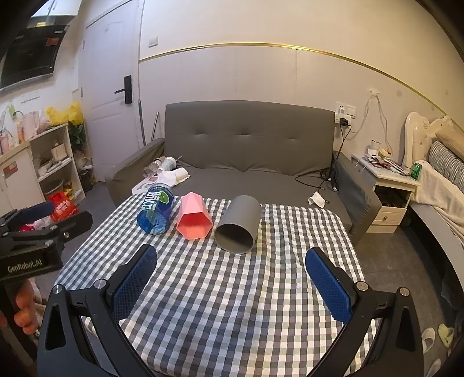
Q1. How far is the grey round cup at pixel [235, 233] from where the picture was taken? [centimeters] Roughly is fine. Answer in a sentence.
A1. The distance from the camera to the grey round cup at pixel [235, 233] is 35 centimeters.

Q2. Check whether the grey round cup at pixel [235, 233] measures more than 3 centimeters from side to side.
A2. Yes.

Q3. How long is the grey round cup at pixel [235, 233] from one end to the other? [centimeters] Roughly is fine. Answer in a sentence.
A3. The longest measurement of the grey round cup at pixel [235, 233] is around 12 centimeters.

